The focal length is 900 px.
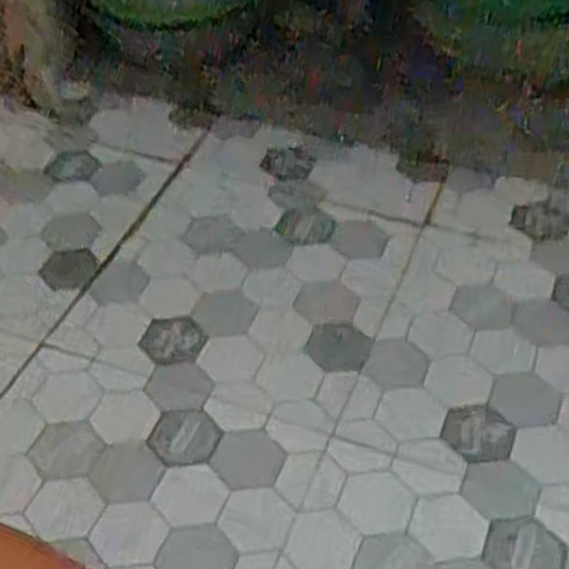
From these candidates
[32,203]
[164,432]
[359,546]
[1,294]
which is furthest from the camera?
[32,203]

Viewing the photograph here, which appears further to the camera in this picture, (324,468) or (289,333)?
(289,333)

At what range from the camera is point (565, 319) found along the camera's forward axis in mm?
893

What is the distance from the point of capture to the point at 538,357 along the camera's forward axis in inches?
33.36

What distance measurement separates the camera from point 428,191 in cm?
103.4

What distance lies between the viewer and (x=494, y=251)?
0.975 metres

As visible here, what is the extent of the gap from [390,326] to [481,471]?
0.183m

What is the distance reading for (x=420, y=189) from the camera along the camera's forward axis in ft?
3.412

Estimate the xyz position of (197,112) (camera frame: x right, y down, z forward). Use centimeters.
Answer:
(-11.1, -21.8, 113.0)

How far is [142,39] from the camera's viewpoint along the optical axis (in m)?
1.072

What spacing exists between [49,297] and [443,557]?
1.557 ft

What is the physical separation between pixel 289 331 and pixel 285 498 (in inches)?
7.20

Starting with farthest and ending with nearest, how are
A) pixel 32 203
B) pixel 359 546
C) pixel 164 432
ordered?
pixel 32 203 > pixel 164 432 > pixel 359 546

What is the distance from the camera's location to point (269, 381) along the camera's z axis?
2.768 feet

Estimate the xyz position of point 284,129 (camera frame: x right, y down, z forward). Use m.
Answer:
(0.000, -0.184, 1.061)

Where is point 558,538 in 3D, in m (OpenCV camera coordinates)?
(0.218, 0.201, 0.719)

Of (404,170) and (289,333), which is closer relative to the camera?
(289,333)

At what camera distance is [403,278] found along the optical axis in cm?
94.9

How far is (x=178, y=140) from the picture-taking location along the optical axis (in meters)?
1.057

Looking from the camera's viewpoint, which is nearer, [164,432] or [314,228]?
[164,432]

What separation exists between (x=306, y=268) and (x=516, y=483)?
300 millimetres

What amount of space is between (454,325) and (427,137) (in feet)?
0.703

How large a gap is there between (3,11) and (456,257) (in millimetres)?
640
